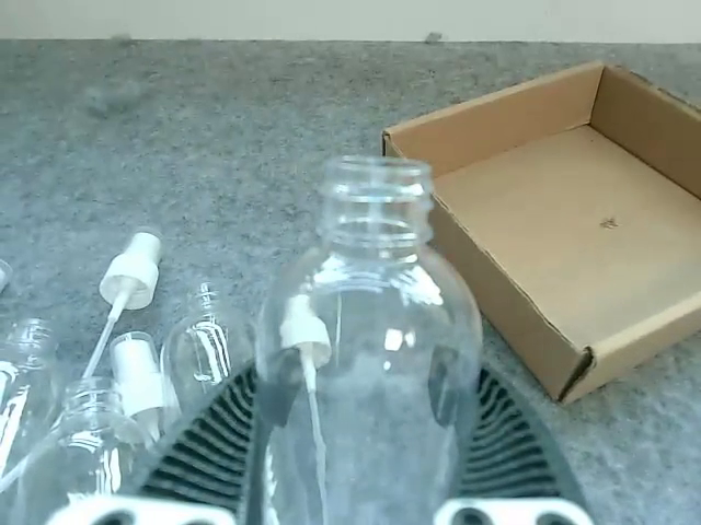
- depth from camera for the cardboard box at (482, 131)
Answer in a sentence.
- Relative to the camera, the cardboard box at (482, 131) sits at a depth of 28.0 centimetres.
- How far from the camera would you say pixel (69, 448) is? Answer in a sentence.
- Looking through the camera, pixel (69, 448) is about 16.1 centimetres away.
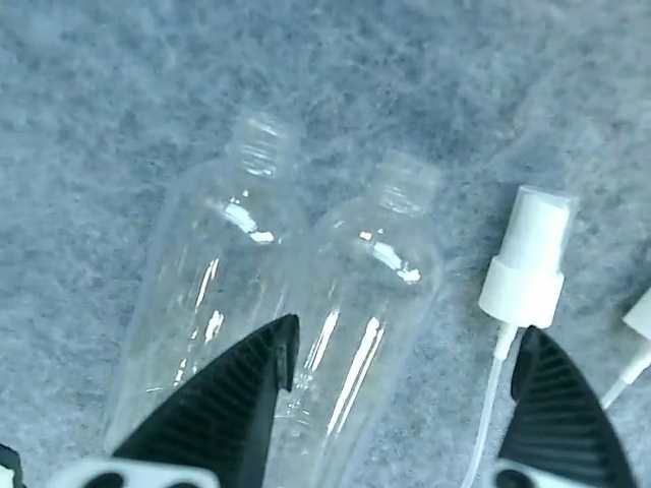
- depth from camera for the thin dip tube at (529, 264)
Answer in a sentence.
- Relative to the camera, the thin dip tube at (529, 264) sits at a depth of 13.8 centimetres.
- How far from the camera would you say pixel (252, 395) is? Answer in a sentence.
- Looking through the camera, pixel (252, 395) is about 9.3 centimetres away.
